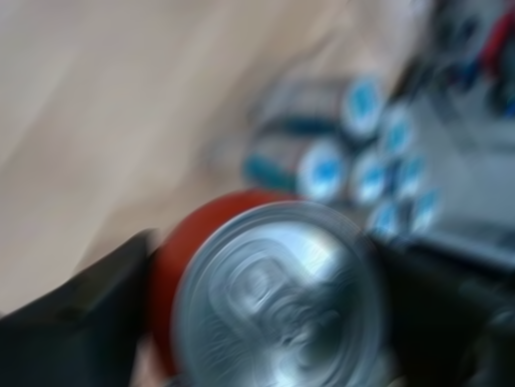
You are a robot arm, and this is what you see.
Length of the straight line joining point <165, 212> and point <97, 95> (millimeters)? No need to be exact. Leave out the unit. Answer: 128
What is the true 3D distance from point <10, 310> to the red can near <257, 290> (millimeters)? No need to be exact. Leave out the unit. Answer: 294
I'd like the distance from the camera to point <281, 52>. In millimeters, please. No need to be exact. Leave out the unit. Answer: 407
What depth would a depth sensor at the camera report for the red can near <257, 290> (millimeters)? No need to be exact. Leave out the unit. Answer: 82
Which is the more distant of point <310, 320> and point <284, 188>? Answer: point <284, 188>
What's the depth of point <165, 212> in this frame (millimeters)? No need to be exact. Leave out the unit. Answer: 350
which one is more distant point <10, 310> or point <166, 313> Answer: point <10, 310>
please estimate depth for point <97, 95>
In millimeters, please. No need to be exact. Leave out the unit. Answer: 291
